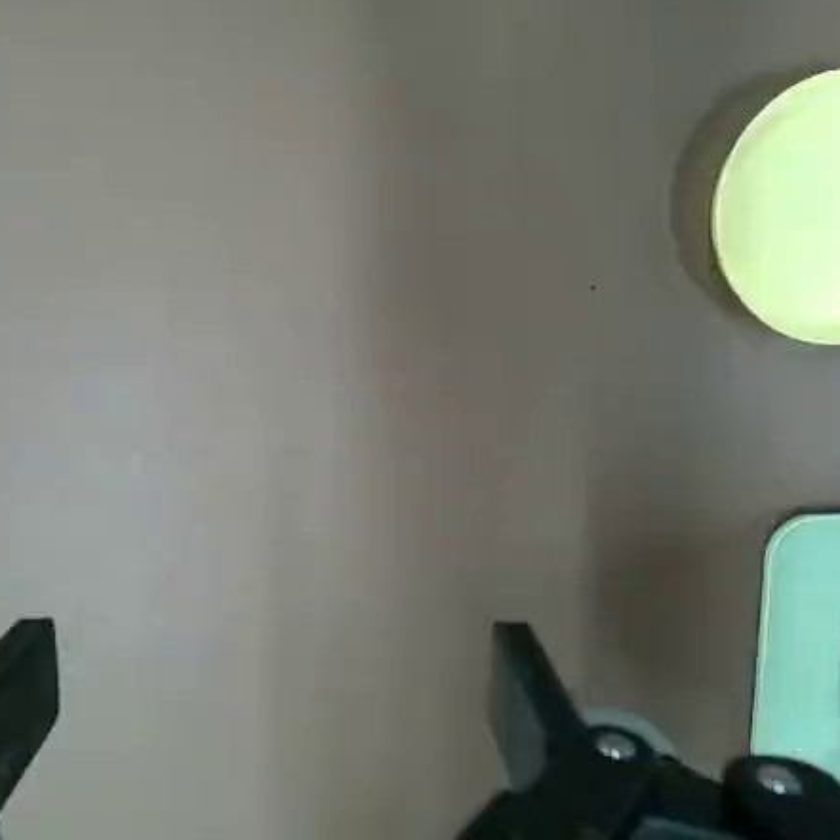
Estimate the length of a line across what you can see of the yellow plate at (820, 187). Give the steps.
True span ≈ 18.1 cm
Edges: (818, 75), (818, 341)
Span in pixels = 341 - 75 = 266 px
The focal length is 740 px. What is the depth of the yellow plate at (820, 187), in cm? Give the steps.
Depth = focal length · true span / span in pixels = 740 · 18.1 / 266 = 50.4 cm
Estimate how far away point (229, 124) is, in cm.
50.5
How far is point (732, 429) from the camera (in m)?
0.54
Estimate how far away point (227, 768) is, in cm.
57.3
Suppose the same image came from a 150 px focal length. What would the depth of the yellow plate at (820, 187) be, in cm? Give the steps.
Depth = focal length · true span / span in pixels = 150 · 18.1 / 266 = 10.2 cm
